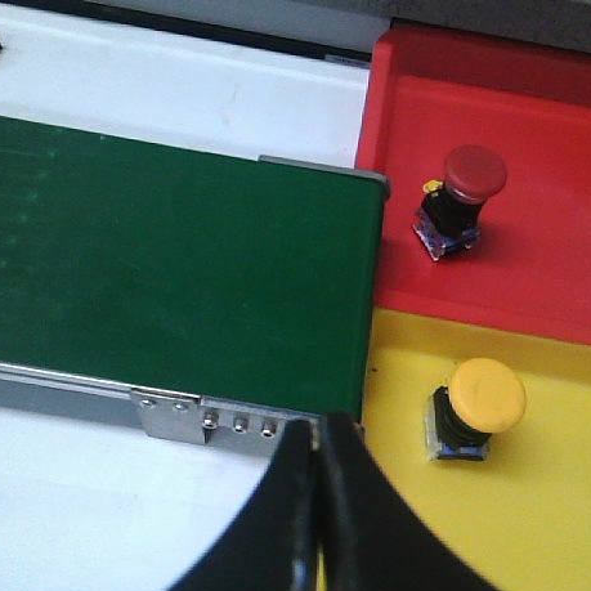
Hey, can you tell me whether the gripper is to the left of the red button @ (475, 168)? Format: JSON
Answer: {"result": true}
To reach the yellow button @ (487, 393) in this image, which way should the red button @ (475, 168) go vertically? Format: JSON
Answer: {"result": "down"}
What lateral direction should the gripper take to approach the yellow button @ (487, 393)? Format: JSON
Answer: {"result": "right"}
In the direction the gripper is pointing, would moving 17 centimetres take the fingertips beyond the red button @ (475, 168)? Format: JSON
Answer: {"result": false}
